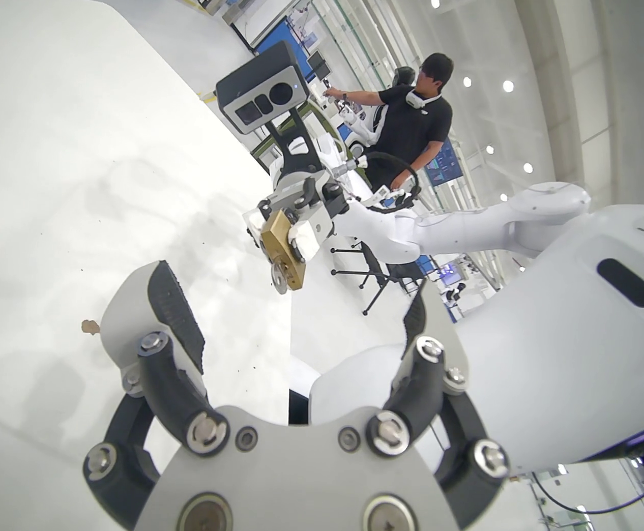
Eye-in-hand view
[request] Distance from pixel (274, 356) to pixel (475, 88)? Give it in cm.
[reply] Around 565.6 cm.
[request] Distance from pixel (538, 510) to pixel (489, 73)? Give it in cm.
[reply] Around 710.5 cm.
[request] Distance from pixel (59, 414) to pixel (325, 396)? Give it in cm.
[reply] Around 36.1 cm.
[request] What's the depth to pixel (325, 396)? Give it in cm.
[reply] 41.6 cm.
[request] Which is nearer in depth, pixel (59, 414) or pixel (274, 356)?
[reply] pixel (59, 414)
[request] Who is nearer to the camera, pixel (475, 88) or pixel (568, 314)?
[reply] Pixel (568, 314), by the look of it.
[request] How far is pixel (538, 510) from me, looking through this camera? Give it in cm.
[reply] Somewhere near 350.9 cm.
